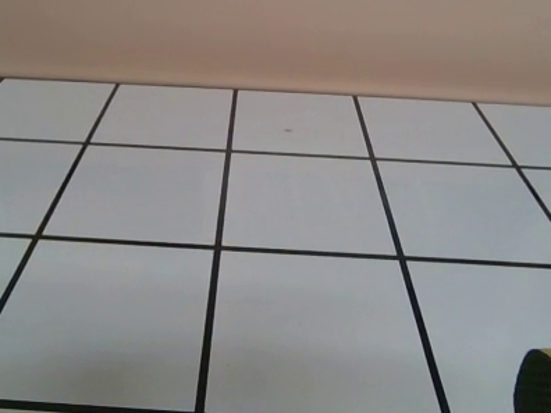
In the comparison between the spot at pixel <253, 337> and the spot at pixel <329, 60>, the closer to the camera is the spot at pixel <253, 337>.
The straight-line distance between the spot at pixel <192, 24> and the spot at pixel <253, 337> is 0.308m.
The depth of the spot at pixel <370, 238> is 0.315m.
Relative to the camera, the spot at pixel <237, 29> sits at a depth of 0.466m.
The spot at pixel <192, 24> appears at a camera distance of 0.463m.
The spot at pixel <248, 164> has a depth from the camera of 0.366m.
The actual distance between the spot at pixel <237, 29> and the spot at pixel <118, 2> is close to 0.103m.
